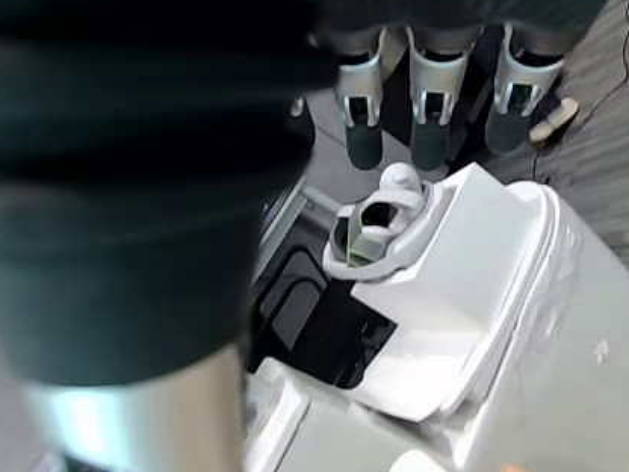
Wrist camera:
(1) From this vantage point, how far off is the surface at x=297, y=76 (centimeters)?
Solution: 6.1
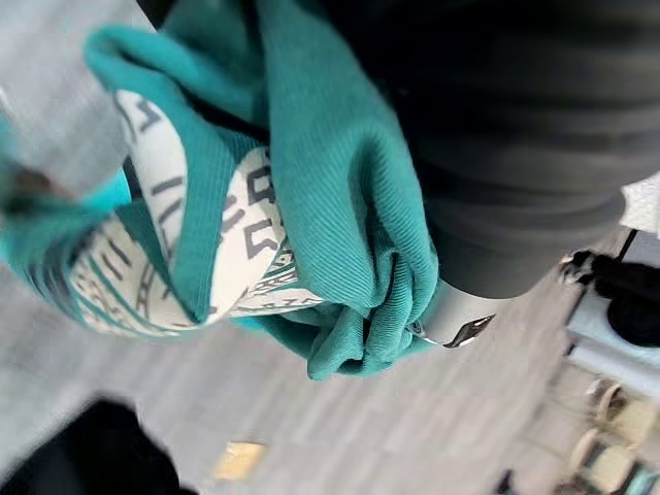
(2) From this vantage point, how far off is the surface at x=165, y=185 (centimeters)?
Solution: 6.1
